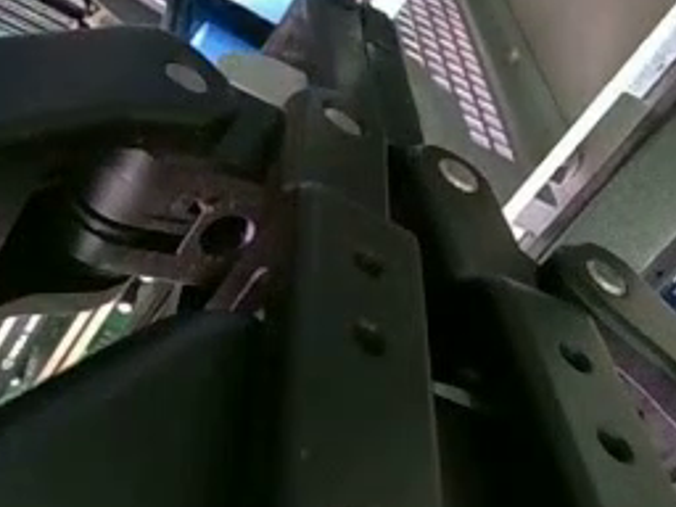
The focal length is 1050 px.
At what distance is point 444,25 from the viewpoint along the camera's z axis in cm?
27.5

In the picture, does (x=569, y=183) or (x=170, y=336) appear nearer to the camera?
(x=170, y=336)

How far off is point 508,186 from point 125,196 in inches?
4.66

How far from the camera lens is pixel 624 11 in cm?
23.4

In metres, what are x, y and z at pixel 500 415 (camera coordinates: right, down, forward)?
(0.014, 0.014, 0.097)

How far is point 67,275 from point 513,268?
0.048m

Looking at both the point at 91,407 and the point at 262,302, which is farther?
the point at 262,302

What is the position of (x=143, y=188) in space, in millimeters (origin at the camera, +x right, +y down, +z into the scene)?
(-20, -7, 108)

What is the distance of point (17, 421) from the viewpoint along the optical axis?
7.2 cm

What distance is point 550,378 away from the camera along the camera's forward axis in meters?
0.094

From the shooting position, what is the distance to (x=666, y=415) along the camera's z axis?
0.381 ft

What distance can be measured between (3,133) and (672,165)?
0.413 ft

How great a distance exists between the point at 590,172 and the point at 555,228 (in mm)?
12

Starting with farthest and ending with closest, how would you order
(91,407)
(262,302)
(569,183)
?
(569,183), (262,302), (91,407)

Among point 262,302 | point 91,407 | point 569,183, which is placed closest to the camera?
point 91,407

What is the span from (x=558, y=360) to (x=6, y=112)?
0.054 meters

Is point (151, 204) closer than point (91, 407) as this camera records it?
No

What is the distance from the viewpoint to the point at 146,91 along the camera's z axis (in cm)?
10.5

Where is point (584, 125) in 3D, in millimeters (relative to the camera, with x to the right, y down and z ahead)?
(43, -22, 184)

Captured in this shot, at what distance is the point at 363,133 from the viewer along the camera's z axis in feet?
0.398

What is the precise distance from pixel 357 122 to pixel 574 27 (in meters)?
0.147

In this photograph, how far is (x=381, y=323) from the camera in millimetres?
88

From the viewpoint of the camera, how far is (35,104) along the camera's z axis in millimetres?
94
